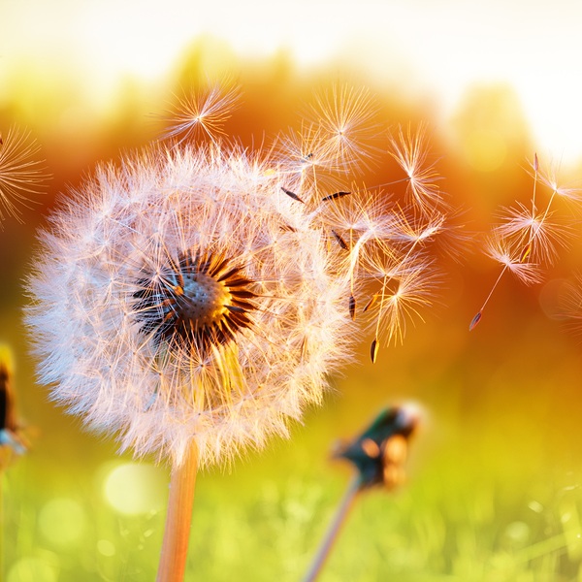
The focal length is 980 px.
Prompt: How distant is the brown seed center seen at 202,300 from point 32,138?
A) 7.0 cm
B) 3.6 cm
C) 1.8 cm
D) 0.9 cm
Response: B

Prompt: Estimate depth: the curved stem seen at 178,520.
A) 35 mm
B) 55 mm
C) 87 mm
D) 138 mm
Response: D

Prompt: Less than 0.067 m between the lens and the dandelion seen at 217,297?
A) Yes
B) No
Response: B

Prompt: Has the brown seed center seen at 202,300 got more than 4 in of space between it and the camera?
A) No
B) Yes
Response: B

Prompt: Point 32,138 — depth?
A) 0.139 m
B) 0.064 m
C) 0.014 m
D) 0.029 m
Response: A

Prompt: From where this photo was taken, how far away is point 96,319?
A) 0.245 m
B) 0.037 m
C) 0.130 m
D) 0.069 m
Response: C

